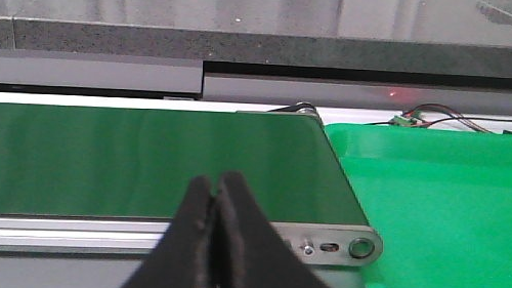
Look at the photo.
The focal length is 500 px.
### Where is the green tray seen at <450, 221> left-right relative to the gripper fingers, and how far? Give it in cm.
right 20.0

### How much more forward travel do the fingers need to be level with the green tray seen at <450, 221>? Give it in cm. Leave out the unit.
26.9

